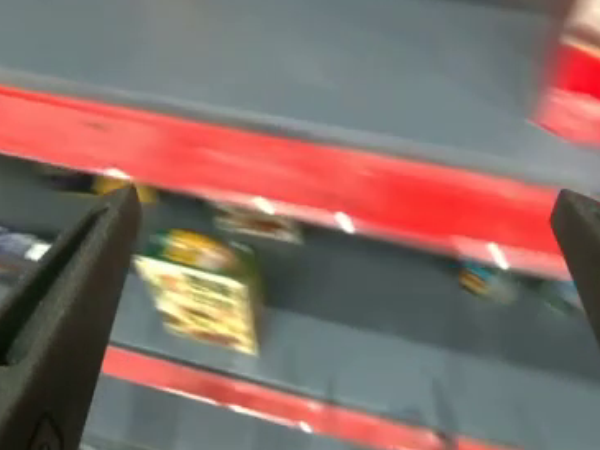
how far away is the green box at pixel <199, 288> from the camera in this shot
Tell me briefly. It's about 55 cm away.
What's the depth of the spot at <50, 316> in this frame? Tell me briefly. Roughly 9 cm from the viewpoint.
What depth would a depth sensor at the camera report for the spot at <461, 45>? Tell me briefly. That's 34 cm.
In three-dimensional space, how far apart are the spot at <30, 96> and the green box at pixel <199, 288>? Tell me briefly. The distance is about 28 cm.
Measured from the camera, is the spot at <347, 27> farther than the spot at <344, 169>? (yes/no) Yes.
How far off is the spot at <541, 350> from whoever took this picture? Tell me briefly. Close to 59 cm.
What is the distance between the camera and the spot at <30, 96>? Tell me briefly. It's 31 cm away.
Range to the spot at <129, 115>? Tell me briefly. I'd estimate 31 cm.
